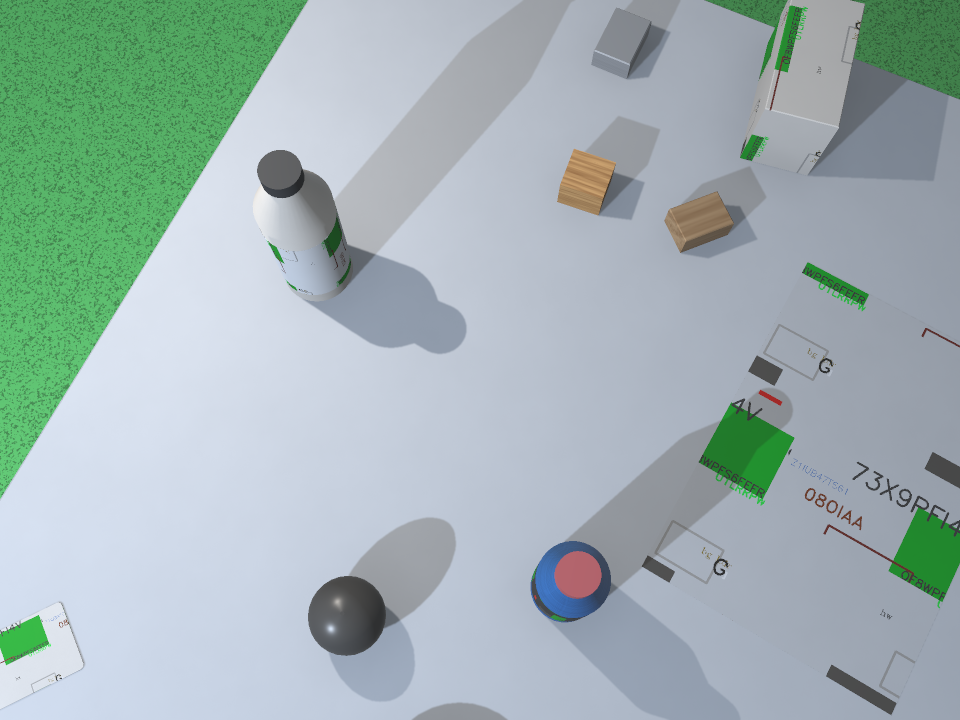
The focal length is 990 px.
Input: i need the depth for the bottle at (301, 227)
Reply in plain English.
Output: I'd say 0.708 meters.
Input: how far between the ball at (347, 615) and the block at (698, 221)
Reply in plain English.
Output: My estimate is 0.424 meters.
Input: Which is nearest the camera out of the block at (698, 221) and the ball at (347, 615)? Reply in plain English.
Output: the ball
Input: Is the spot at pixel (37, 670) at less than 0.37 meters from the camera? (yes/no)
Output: no
